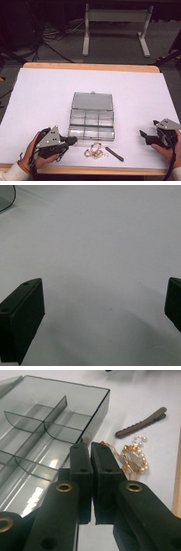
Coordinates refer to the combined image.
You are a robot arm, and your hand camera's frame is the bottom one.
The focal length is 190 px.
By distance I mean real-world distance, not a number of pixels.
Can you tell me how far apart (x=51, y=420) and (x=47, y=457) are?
50 mm

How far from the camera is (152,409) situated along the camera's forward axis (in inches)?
10.88

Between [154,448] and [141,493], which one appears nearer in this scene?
[141,493]

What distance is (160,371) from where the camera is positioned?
35.4 centimetres

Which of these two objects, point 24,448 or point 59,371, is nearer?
point 24,448

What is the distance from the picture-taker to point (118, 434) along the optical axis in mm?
237

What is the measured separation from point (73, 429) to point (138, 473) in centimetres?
8.4

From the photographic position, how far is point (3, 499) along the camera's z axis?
177mm

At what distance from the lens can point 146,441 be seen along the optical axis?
9.21 inches

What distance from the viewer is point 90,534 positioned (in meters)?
0.160

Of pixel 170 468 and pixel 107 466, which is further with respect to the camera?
pixel 170 468

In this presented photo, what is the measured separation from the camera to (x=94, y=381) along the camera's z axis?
33.4 centimetres

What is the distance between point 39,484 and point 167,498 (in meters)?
0.127

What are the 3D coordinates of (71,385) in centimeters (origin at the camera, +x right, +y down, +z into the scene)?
(-2.5, -9.6, 23.7)

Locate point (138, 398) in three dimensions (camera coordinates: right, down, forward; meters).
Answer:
(0.073, -0.095, 0.296)

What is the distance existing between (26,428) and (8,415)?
2.8 cm

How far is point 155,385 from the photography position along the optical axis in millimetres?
322
